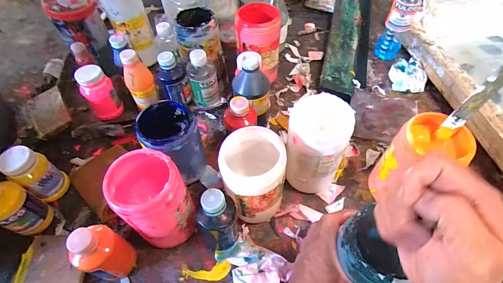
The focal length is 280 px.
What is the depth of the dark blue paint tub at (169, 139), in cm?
49.3
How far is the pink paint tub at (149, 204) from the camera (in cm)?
43.2
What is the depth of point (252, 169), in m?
0.412
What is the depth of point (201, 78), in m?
0.581
